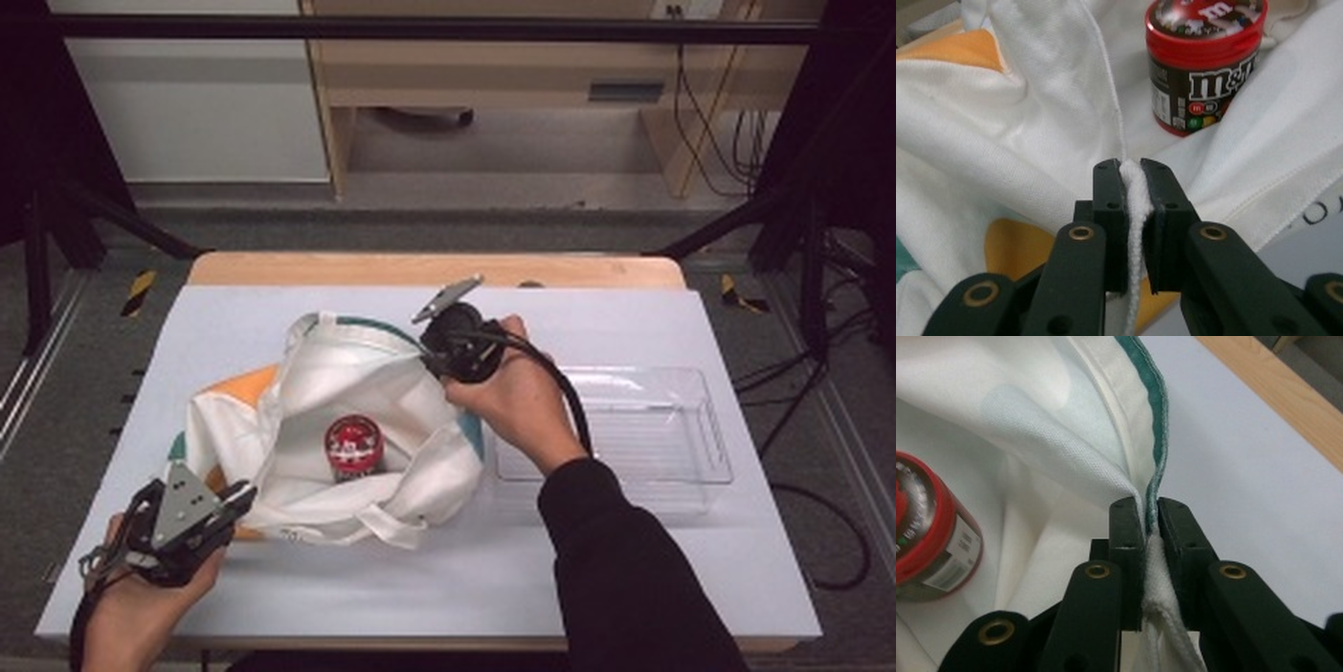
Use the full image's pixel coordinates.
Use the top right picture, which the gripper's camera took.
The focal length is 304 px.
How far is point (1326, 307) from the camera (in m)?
0.052
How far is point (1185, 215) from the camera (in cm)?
7.7
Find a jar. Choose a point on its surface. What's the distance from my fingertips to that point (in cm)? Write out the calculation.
Where the fingertips would meet: pixel (1126, 185), depth ≈ 11.2 cm
Jar: pixel (1201, 64), depth ≈ 15.7 cm
Ahead = object depth − fingertip depth = 15.7 − 11.2 = 4.5 cm
Right of the fingertips ≈ 4.3 cm
Down from the fingertips ≈ -6.1 cm
Distance = √(ahead² + right² + down²) = √(4.5² + 4.3² + (-6.1)²) = 8.7 cm
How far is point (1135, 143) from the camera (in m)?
0.213
